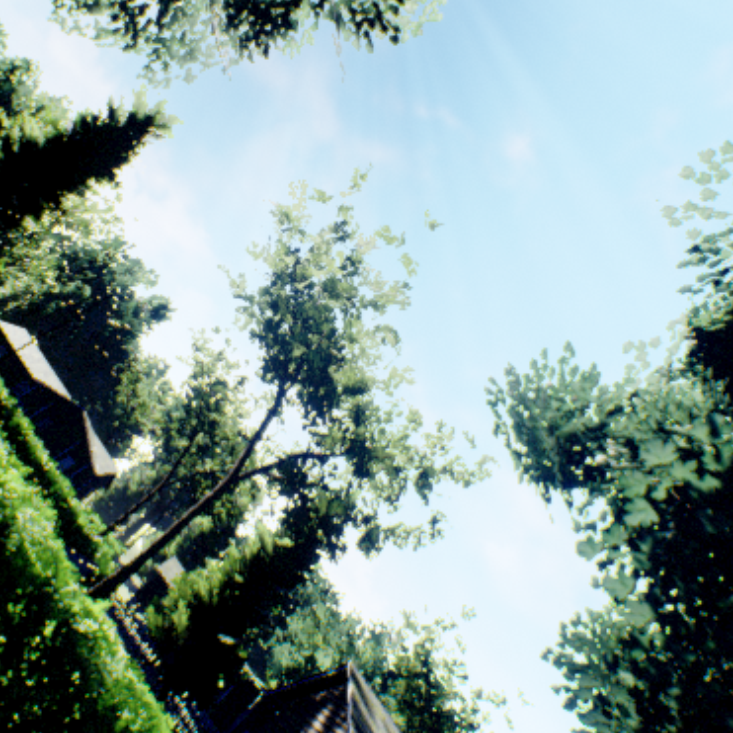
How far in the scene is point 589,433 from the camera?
16.8 metres

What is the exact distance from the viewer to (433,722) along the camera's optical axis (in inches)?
2409

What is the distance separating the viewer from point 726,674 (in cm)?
1076

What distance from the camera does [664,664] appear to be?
41.1ft

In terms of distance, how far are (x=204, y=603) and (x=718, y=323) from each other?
108 ft

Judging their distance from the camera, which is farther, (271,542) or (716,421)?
(271,542)

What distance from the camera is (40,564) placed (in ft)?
32.3

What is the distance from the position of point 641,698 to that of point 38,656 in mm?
10717

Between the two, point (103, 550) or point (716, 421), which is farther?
point (103, 550)

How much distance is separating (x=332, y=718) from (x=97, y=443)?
194 feet

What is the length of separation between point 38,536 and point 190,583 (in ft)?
104

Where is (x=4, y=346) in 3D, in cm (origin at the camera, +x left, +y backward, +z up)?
(4146, -6859, 247)

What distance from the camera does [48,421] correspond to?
75392 mm

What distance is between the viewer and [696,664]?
486 inches

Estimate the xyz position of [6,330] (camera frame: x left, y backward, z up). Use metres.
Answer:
(41.33, -68.48, 4.26)

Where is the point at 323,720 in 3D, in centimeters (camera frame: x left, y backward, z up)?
(158, -2186, -1070)

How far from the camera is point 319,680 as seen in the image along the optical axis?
2410 cm

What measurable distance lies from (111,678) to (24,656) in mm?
1246

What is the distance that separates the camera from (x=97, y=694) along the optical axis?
939 cm

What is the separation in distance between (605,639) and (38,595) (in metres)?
16.4
